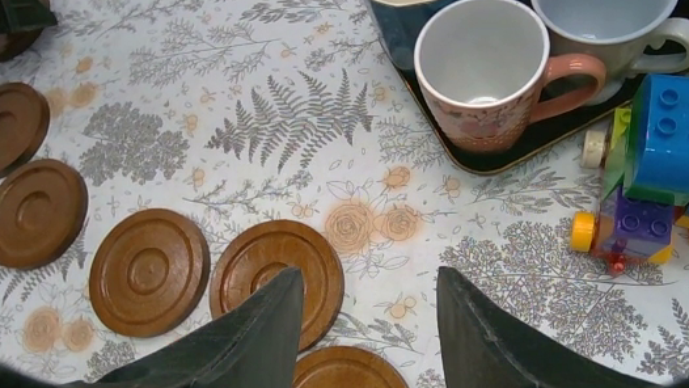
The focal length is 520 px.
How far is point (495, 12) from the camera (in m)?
0.319
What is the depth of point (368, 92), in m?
0.448
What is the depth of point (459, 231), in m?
0.389
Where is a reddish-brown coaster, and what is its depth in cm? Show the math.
Position in the image: (151, 270)
Edge pixels: (134, 335), (165, 209)
Span in pixels = √((165 - 134)² + (335 - 209)²) = 130 px
Real span ≈ 10.7 cm
Depth = focal length · real span / span in pixels = 520 · 10.7 / 130 = 42.8 cm
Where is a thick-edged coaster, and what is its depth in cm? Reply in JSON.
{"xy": [1, 130], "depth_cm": 53.1}
